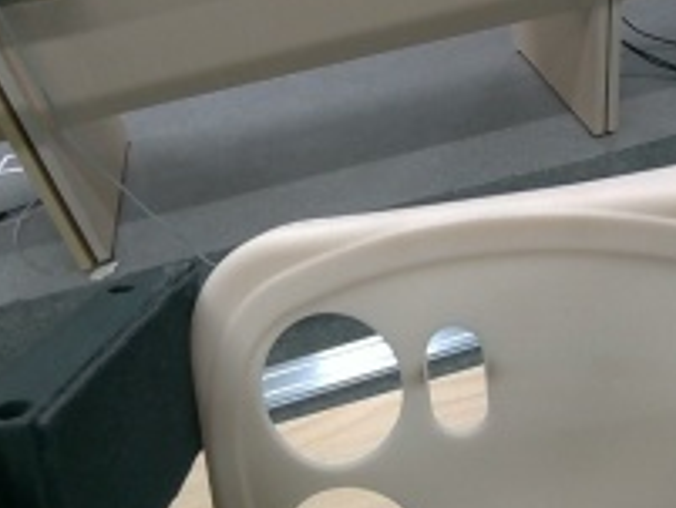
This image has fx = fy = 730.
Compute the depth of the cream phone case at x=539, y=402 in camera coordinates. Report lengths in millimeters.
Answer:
88
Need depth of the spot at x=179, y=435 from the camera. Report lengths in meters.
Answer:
0.091
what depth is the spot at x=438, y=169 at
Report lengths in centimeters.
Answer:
171.1
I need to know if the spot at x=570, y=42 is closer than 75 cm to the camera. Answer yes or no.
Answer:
No.
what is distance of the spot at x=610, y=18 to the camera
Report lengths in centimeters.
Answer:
152.0
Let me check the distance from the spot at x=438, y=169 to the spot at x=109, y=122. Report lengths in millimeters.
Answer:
868
